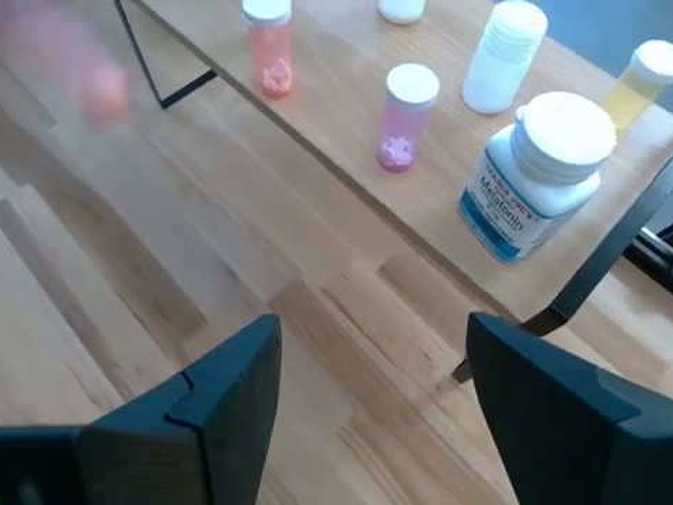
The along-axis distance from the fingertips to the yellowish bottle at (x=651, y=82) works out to 0.164 metres.
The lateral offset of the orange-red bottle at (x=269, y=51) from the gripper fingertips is 0.052 metres to the left.
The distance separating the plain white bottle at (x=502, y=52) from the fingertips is 0.216 metres.
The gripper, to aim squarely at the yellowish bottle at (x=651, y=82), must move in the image up.
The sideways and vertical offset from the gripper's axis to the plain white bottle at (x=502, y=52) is 0.083 metres to the right and 0.073 metres up.
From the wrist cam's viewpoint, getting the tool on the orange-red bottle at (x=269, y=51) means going up.
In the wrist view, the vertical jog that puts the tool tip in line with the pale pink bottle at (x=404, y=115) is 0.040 metres up.
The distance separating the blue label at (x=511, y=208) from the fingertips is 0.138 metres.
